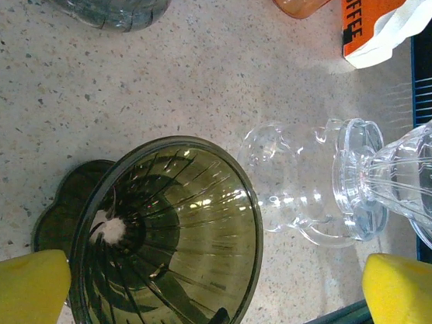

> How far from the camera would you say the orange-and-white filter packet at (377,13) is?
about 41.0 centimeters
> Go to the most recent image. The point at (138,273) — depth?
about 17.9 centimeters
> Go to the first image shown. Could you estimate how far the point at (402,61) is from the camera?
about 66.1 centimeters
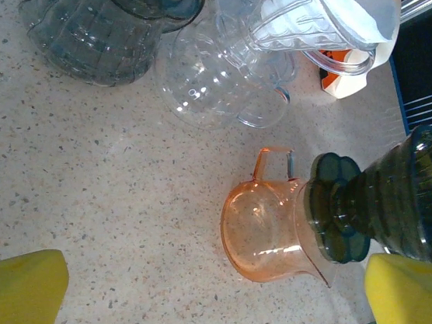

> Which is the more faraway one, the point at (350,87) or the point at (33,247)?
the point at (350,87)
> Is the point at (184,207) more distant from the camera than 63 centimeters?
no
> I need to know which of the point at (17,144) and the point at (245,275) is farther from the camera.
the point at (245,275)
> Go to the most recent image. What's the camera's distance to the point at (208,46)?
about 24.4 centimeters
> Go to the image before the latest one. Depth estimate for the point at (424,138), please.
about 18.1 centimeters
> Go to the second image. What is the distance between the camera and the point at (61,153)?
about 22.4 centimeters
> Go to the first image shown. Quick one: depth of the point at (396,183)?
about 19.5 centimeters
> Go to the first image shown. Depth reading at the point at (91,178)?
about 18.1 centimeters
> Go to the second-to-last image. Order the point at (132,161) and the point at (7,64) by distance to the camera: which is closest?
the point at (132,161)
